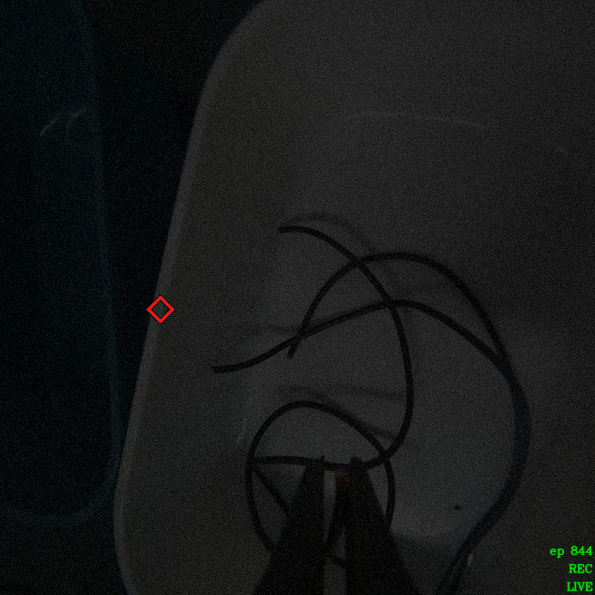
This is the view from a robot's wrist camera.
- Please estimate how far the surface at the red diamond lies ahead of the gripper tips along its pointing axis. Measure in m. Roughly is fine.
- 0.05 m
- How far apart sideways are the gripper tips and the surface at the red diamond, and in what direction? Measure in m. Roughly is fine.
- 0.07 m left
